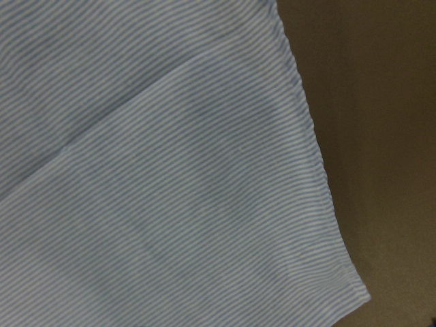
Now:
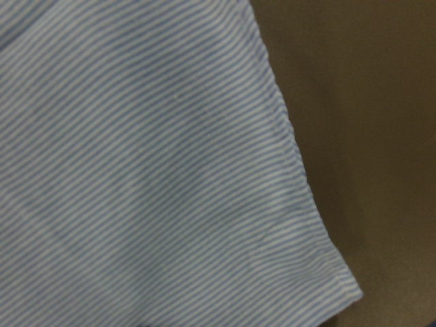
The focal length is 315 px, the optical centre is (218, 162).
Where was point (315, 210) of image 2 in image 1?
[340, 237]
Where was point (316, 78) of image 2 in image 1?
[347, 137]
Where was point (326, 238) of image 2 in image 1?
[347, 257]
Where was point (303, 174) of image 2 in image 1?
[333, 211]
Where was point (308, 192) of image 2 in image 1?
[336, 224]
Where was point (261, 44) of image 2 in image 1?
[307, 111]
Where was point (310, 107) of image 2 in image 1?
[341, 159]
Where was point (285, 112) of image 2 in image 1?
[322, 163]
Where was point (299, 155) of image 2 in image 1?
[330, 196]
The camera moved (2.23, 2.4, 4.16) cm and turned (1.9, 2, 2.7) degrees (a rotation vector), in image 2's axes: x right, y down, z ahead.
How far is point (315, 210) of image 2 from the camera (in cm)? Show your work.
In image 1: (340, 237)
Lens distortion: small
Corrected for the turn = (340, 237) rotated by (-1.9, -2, -2.7) degrees = (332, 242)
Parallax in y = 242 - 210 = 32 px
Pixels from centre = 242 - 162 = 80 px
Depth = (focal length * move down - pixels from centre * move ahead) / parallax = (315 * 2.4 - 80 * 4.16) / 32 = (756 - 332.8) / 32 = 423.2 / 32 = 13.2 cm
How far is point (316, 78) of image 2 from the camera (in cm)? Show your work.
In image 1: (347, 137)
Lens distortion: small
Corrected for the turn = (347, 137) rotated by (-1.9, -2, -2.7) degrees = (333, 142)
Parallax in y = 142 - 78 = 64 px
Pixels from centre = 142 - 162 = -20 px
Depth = (focal length * move down - pixels from centre * move ahead) / parallax = (315 * 2.4 - (-20) * 4.16) / 64 = (756 - (-83.2)) / 64 = 839.2 / 64 = 13.1 cm
